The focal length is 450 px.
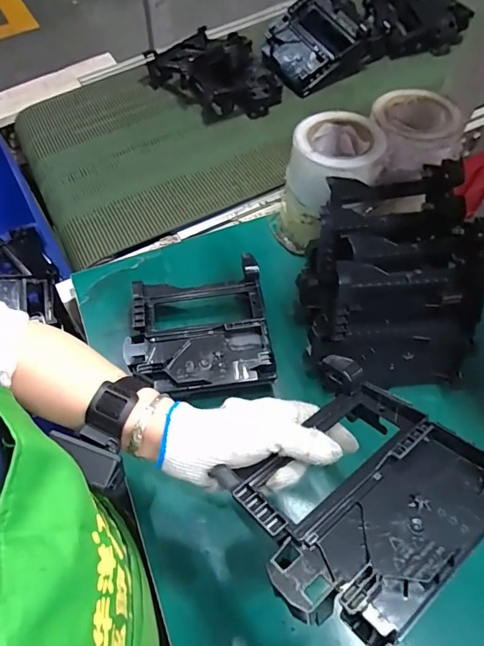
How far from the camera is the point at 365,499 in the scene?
0.338m

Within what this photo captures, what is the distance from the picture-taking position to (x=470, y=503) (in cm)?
33.4

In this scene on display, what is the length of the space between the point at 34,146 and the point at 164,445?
76.7 cm

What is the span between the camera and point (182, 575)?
1.484 ft

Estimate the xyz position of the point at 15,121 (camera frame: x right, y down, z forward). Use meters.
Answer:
(-0.487, -0.432, 0.926)

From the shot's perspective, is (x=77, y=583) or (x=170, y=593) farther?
(x=170, y=593)

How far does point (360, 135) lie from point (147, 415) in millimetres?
477

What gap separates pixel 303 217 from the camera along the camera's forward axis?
0.642 metres

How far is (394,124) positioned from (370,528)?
521 mm

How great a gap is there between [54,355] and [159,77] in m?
0.762

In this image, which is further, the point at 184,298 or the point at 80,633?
the point at 184,298

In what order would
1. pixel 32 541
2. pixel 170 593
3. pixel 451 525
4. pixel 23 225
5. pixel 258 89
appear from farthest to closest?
pixel 23 225 > pixel 258 89 > pixel 170 593 > pixel 451 525 > pixel 32 541

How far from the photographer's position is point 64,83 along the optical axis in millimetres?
977

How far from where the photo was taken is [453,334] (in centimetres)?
52.3

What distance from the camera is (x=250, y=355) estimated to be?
547 mm

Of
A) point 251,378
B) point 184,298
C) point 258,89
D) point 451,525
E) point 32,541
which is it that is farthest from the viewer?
point 258,89

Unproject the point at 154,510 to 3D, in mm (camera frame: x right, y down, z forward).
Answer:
(-100, 211, 496)

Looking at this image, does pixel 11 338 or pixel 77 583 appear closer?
pixel 77 583

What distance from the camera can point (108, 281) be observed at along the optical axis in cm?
64.9

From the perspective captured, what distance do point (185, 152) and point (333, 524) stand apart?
30.75 inches

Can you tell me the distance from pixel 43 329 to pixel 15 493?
0.207 meters

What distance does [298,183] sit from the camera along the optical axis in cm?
62.2

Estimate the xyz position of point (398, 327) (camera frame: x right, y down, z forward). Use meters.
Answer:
(0.175, 0.005, 0.527)
